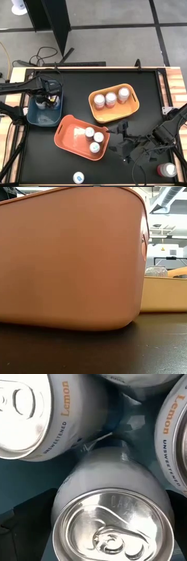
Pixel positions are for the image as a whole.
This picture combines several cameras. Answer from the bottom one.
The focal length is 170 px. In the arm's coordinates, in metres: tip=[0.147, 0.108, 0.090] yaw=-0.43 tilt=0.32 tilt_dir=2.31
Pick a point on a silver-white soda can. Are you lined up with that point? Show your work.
Silver-white soda can: at (112, 524)
Going straight down, the gripper lands at: (110, 498)
Error right in the image ≈ 0.008 m
Error up in the image ≈ 0.004 m
Image right, in the arm's axes = (cos(yaw), sin(yaw)) = (cos(-0.43), sin(-0.43)) = (0.909, -0.417)
Image up, in the arm's axes = (-sin(yaw), cos(yaw)) = (0.417, 0.909)
Move = error right × image right + error up × image up = 0.008 × (0.909, -0.417) + 0.004 × (0.417, 0.909) = (0.009, 0.000) m
New position = tip + move = (0.147, 0.108) + (0.009, 0.000) = (0.156, 0.108) m
Distance to move = √(0.009² + 0.000²) = 0.009 m
Lined up (within 0.02 m)? 0.009 < 0.02, so yes
